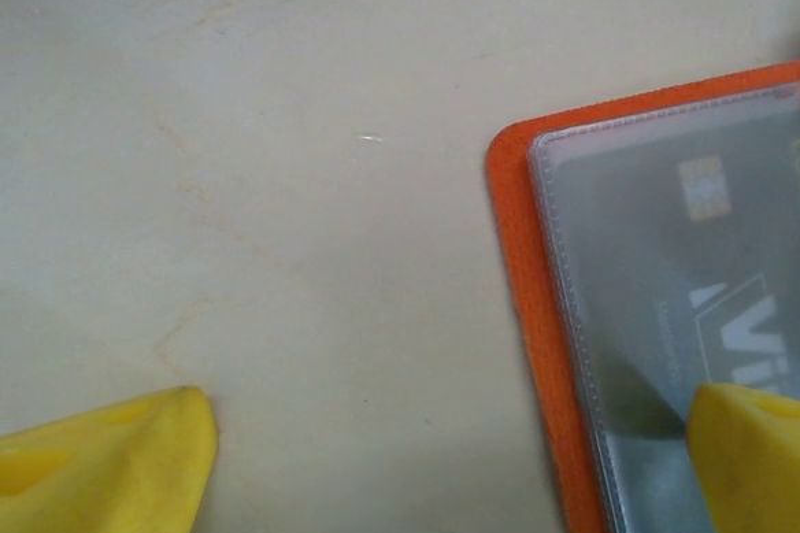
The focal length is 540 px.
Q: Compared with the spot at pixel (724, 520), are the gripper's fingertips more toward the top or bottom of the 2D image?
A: top
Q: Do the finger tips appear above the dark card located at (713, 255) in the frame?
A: no
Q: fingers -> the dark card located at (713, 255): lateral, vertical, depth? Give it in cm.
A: right by 5.0 cm, up by 2.1 cm, forward by 1.8 cm
